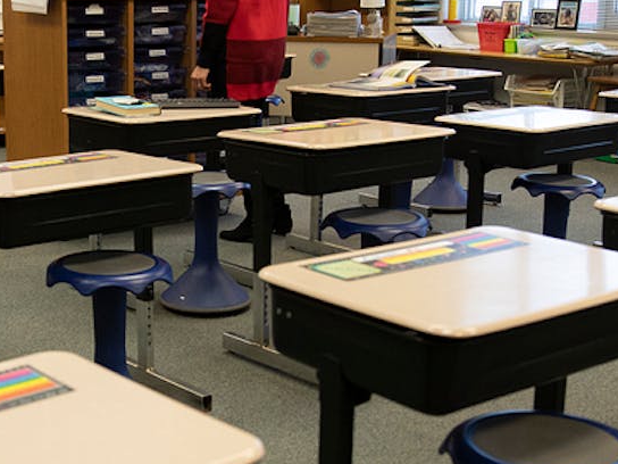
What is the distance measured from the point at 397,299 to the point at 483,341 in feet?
0.54

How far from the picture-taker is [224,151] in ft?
13.5

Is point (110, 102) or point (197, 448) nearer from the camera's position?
point (197, 448)

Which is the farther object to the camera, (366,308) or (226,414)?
(226,414)

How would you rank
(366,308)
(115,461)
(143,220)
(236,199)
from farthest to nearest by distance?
(236,199) > (143,220) > (366,308) > (115,461)

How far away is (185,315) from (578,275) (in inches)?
95.5

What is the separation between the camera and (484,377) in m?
1.87

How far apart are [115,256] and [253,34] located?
6.35 feet

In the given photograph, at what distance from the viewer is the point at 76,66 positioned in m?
5.53

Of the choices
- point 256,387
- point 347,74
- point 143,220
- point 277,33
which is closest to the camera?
point 143,220

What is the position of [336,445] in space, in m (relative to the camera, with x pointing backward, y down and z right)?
(-2.01, 0.38, 0.05)

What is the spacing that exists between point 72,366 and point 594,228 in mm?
4646

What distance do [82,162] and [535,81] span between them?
5.13 metres

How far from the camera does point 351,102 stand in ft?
17.1

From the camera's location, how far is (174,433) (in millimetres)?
1401

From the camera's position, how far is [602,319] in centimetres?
205

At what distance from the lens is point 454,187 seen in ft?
20.4

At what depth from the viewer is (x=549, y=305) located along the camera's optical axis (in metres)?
1.95

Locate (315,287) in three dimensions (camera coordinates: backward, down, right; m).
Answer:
(-1.98, 0.10, 0.01)

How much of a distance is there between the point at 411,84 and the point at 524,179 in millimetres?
962

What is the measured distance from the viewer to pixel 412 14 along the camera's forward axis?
8511 mm

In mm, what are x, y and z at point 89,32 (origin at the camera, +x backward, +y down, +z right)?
(-5524, -999, -1103)

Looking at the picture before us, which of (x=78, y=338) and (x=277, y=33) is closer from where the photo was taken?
(x=78, y=338)
